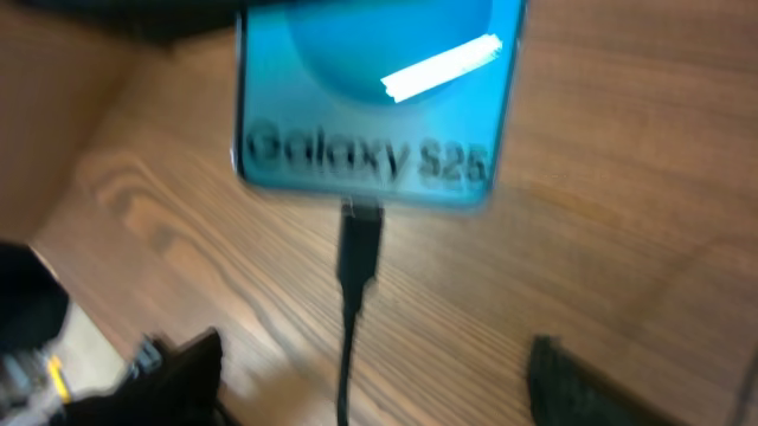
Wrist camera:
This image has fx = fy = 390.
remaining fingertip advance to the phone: 27 mm
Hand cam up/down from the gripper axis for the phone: Up
